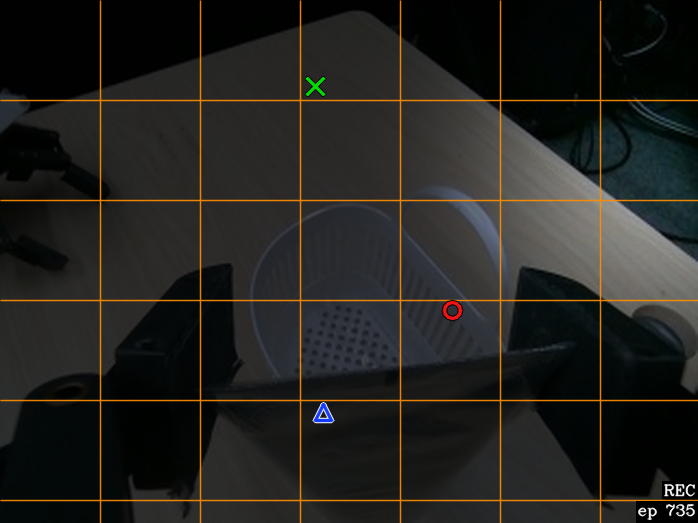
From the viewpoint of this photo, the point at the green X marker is 55.3 centimeters away.
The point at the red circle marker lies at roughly 28.7 centimeters from the camera.
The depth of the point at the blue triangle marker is 7.1 centimeters.
